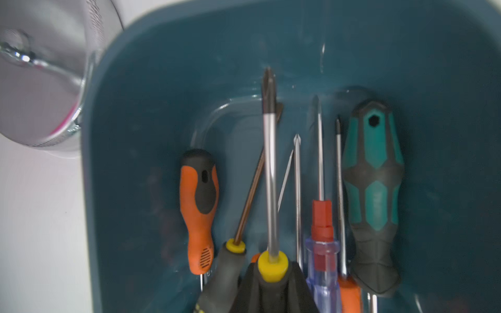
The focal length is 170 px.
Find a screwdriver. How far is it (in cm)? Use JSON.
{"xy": [373, 159], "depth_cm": 9.8}
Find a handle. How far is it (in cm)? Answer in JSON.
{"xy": [199, 186], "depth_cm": 11.7}
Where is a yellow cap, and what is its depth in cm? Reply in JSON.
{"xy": [272, 271], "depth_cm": 7.5}
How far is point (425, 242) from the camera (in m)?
0.092
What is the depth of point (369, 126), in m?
0.098
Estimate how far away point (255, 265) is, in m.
0.082
